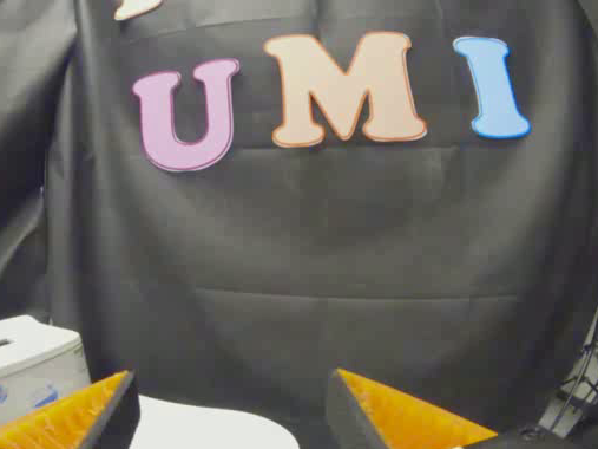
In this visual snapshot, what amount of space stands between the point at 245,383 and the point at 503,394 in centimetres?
65.7

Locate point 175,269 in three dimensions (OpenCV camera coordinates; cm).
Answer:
(-28.9, 12.5, 85.7)

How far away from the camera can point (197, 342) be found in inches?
33.33

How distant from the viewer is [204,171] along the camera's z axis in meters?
0.861

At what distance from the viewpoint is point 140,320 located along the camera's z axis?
86.0 centimetres

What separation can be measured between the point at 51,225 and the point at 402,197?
84.6cm

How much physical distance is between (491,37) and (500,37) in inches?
1.22

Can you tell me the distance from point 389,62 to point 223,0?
1.607 feet

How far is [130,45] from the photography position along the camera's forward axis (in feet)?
2.904

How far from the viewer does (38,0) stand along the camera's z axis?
76.4cm

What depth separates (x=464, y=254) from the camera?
2.581ft

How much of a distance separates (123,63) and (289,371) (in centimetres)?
102.0

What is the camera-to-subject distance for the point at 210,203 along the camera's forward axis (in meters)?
0.857

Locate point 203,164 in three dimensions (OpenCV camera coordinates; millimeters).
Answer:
(-221, -160, 860)

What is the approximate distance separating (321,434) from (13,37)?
4.825 ft

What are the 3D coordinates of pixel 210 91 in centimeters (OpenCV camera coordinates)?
(-20.9, -37.2, 85.8)

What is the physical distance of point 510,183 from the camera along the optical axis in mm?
775

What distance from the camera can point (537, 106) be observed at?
2.486 feet
